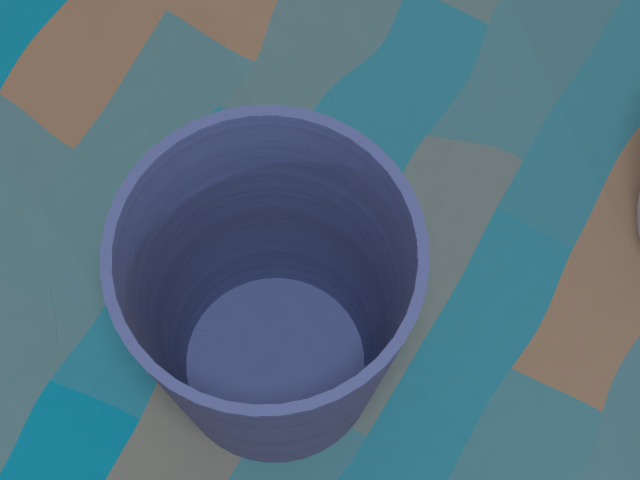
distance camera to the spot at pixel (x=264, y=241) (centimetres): 60.7
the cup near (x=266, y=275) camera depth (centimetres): 62.6
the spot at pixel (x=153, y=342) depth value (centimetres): 57.1
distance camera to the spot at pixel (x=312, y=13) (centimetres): 66.1
